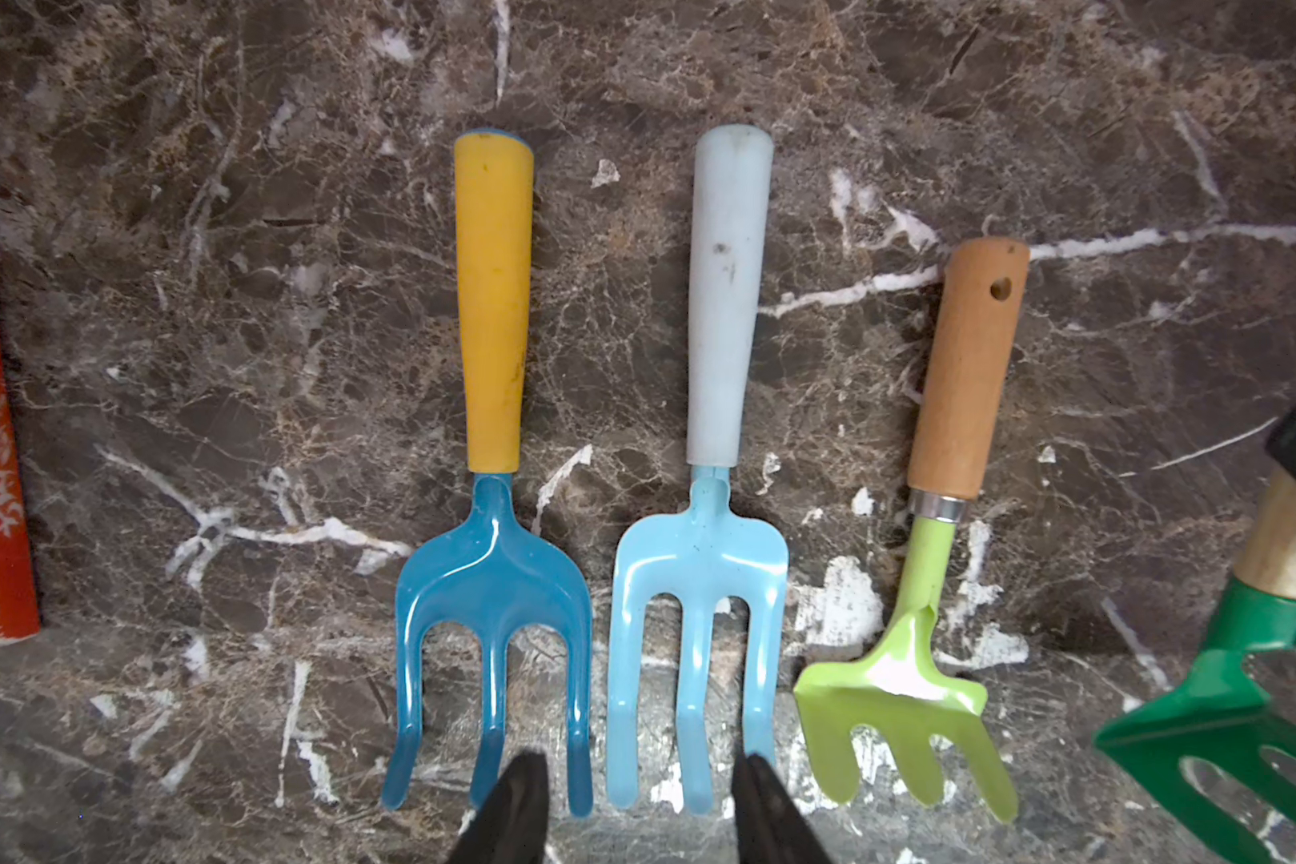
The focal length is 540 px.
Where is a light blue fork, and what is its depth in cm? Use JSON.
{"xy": [700, 555], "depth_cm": 19.2}
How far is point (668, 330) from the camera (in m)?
0.20
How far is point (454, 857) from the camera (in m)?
0.07
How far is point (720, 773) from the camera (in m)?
0.21
